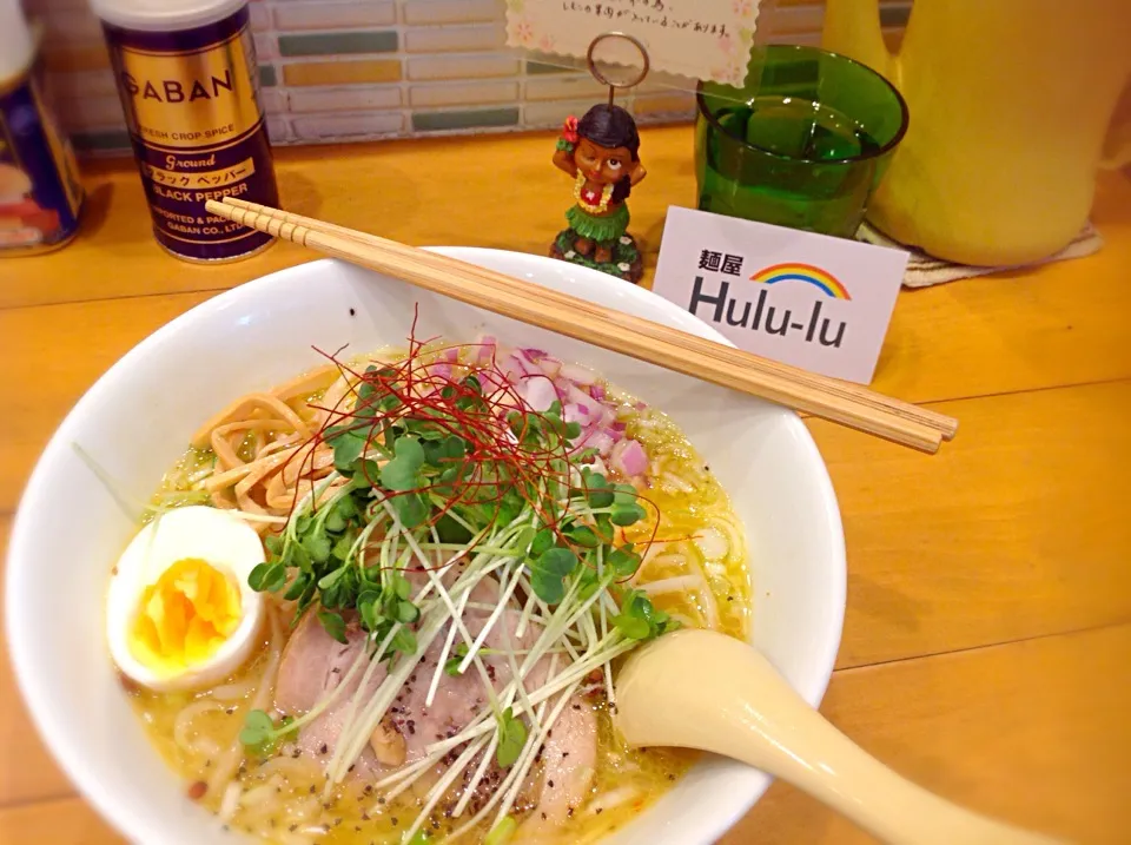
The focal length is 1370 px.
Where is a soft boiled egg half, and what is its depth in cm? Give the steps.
Position in the image: (186, 600)
Opposite edges: (153, 687), (217, 508)
Size in pixels = √((217 − 153)² + (687 − 508)²) = 190 px
Physical size ≈ 5.4 cm
Distance from the camera = focal length × physical size / size in pixels = 1370 × 5.4 / 190 = 38.9 cm
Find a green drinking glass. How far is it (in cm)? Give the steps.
Position in the image: (797, 139)
Opposite edges: (695, 167), (905, 111)
Size in pixels = √((905 − 695)² + (167 − 111)²) = 217 px
Physical size ≈ 7.7 cm
Distance from the camera = focal length × physical size / size in pixels = 1370 × 7.7 / 217 = 48.6 cm
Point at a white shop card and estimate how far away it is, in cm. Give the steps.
Position in the image: (784, 289)
Opposite edges: (661, 249), (887, 322)
Size in pixels = √((887 − 661)² + (322 − 249)²) = 237 px
Physical size ≈ 8.1 cm
Distance from the camera = focal length × physical size / size in pixels = 1370 × 8.1 / 237 = 46.8 cm
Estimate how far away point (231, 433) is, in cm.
43.7
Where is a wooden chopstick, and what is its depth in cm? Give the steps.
Position in the image: (607, 328)
Opposite edges: (212, 204), (948, 434)
Size in pixels = √((948 − 212)² + (434 − 204)²) = 771 px
Physical size ≈ 23.5 cm
Distance from the camera = focal length × physical size / size in pixels = 1370 × 23.5 / 771 = 41.8 cm
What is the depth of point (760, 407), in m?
0.414
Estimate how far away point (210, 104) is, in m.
0.474
